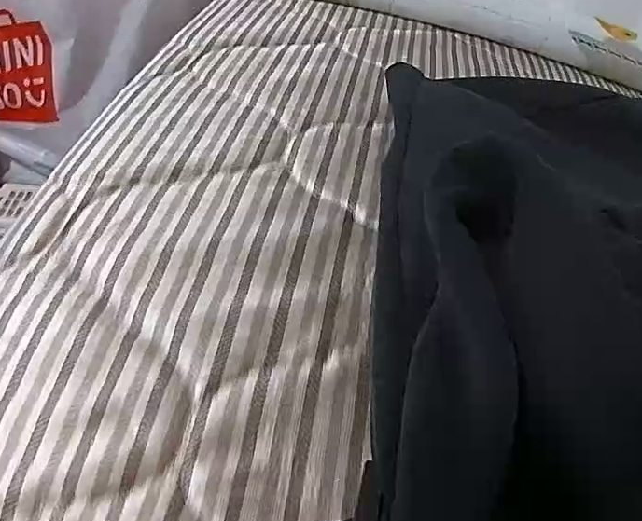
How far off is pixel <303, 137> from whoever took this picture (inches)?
11
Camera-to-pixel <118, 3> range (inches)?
15
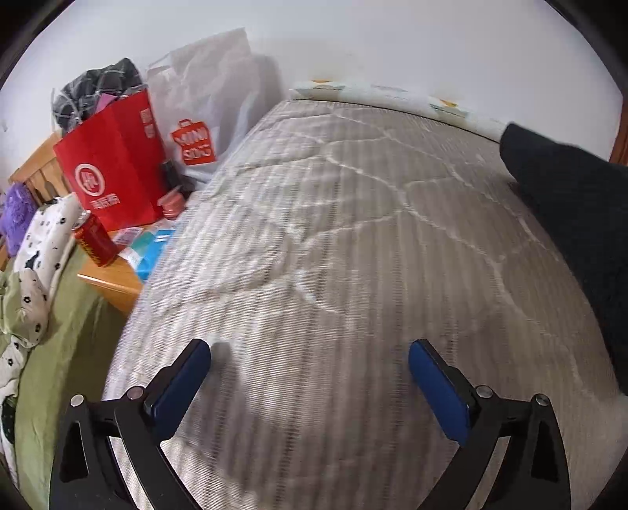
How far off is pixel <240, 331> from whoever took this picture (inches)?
5
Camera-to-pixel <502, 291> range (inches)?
5
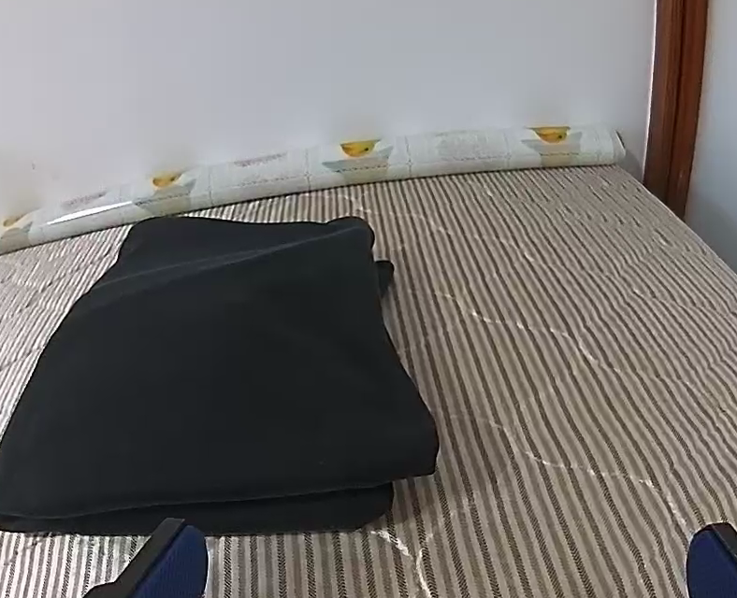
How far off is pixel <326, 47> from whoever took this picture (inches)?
25
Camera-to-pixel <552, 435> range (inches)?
13
